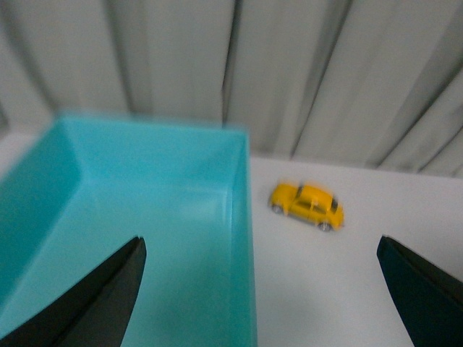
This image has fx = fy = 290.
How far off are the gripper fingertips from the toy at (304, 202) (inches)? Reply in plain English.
About 11.8 inches.
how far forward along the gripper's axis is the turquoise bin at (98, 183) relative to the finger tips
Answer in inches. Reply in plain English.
It's 11.0 inches.
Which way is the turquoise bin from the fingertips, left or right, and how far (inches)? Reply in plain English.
7.9 inches to the left or so.
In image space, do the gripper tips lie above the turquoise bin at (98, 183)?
No.
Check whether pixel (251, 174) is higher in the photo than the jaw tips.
Yes.
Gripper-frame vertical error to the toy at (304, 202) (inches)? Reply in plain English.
The TCP, moving up or down in gripper coordinates to center on the toy at (304, 202), needs to go 6.0 inches down.
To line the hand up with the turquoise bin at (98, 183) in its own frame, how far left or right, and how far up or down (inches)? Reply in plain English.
Move the gripper 7.9 inches to the left and 5.8 inches down.
